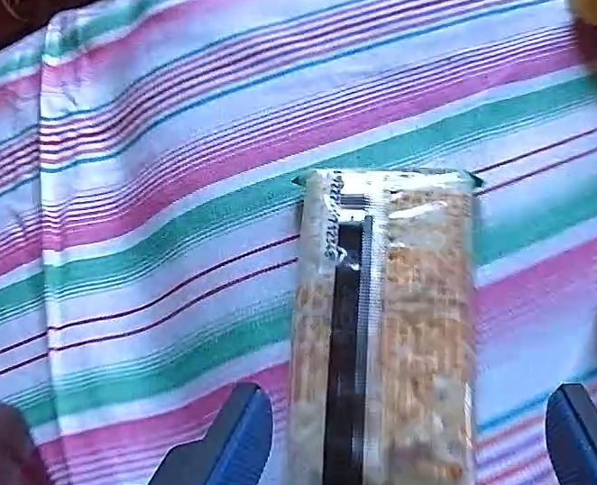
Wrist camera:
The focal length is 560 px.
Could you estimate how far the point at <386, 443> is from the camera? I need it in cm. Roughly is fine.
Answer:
13
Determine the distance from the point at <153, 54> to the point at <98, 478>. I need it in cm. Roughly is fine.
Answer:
17
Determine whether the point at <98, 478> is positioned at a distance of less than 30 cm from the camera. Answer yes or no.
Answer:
Yes
